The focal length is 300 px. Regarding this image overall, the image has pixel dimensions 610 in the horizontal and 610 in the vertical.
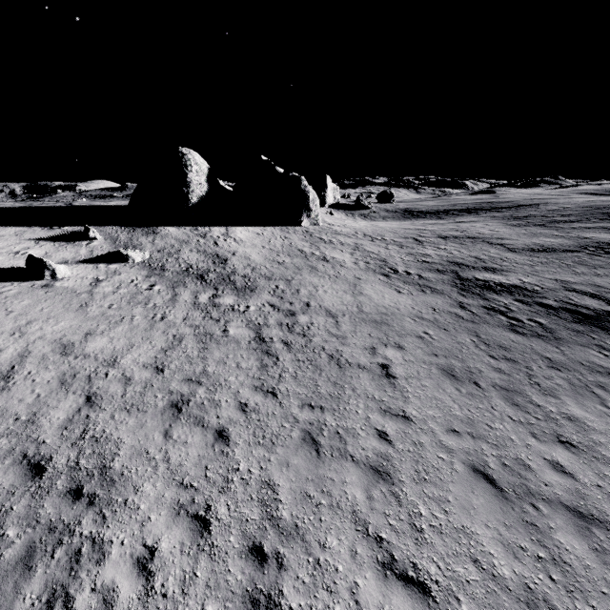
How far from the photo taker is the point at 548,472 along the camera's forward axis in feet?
23.8

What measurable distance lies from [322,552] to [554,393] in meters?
9.01

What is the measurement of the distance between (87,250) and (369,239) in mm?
24417

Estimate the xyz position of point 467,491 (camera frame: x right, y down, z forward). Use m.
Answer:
(3.64, 4.18, 6.84)

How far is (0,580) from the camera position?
507cm

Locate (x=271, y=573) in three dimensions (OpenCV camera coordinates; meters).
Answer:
(-0.59, 4.72, 5.36)

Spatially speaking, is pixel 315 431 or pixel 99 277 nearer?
pixel 315 431

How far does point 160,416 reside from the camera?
28.3ft

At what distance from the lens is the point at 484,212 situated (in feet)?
203

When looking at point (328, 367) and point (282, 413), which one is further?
point (328, 367)

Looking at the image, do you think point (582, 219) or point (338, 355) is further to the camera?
point (582, 219)

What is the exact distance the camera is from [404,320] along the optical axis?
15.0 m

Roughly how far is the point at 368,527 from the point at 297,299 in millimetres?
12101

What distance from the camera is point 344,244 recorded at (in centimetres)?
2936

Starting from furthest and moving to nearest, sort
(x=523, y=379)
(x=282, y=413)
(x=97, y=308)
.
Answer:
(x=97, y=308), (x=523, y=379), (x=282, y=413)

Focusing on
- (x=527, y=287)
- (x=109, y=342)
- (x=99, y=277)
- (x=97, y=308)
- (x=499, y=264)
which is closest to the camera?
(x=109, y=342)

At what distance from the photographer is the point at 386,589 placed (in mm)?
5180

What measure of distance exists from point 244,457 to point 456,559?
4.80 metres

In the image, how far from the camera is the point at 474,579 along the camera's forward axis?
532 centimetres

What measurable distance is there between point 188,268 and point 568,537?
2070 cm

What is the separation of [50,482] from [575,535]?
10926 millimetres

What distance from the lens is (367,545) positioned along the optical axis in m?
5.80

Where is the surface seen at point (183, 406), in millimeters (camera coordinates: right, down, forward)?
(-3617, 3021, 9078)
